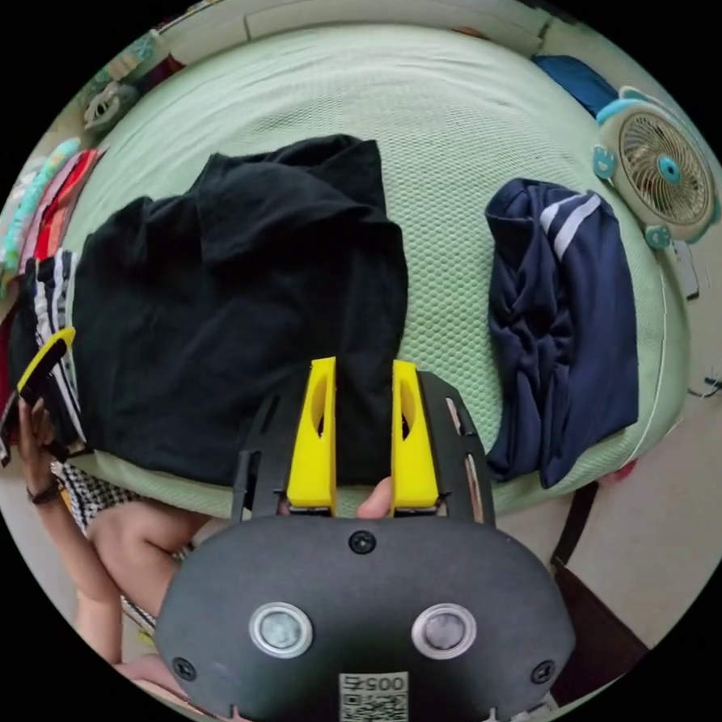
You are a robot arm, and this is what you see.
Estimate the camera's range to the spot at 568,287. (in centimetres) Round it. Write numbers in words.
Fifteen centimetres.
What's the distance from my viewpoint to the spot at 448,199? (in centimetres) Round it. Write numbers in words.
Twenty centimetres.
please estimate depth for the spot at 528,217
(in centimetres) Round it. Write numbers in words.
Fifteen centimetres.
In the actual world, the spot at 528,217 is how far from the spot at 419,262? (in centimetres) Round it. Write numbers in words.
Twelve centimetres.
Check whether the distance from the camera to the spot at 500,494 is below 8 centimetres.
No.
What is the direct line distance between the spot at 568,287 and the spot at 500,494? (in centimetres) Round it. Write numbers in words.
Twenty-four centimetres.
